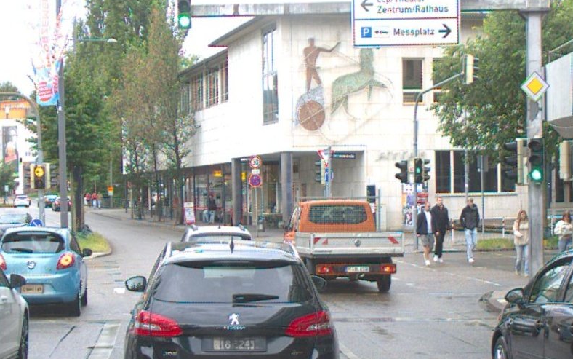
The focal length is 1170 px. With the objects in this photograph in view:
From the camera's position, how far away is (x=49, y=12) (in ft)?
148

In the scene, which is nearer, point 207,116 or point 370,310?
point 370,310

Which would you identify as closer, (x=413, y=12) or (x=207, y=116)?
(x=413, y=12)

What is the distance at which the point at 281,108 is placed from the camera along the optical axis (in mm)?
55555

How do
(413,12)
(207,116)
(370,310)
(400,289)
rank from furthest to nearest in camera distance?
(207,116)
(400,289)
(413,12)
(370,310)

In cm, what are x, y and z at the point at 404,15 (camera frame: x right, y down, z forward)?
(230, -303, 2308)

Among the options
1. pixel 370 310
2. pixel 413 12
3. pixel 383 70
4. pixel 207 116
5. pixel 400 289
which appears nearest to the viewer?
pixel 370 310

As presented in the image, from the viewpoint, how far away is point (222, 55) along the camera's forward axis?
6960 centimetres

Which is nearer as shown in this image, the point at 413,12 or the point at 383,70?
the point at 413,12

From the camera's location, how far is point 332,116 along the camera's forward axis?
55646mm

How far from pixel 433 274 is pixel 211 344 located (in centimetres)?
2188

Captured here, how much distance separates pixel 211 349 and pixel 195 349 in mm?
122

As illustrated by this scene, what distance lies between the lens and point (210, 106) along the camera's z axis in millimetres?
76666

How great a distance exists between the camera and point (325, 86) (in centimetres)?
5551

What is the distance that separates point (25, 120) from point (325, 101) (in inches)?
566

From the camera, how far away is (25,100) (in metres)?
41.5

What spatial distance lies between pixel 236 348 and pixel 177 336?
0.46m

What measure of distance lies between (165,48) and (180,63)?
2.08 m

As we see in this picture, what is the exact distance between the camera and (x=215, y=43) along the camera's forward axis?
64.2 meters

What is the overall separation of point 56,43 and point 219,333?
123 ft

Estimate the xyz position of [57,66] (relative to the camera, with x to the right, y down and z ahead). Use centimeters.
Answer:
(-867, -406, 4452)

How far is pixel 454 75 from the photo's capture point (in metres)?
43.1

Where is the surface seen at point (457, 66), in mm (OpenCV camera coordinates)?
(5976, -3741, 41287)
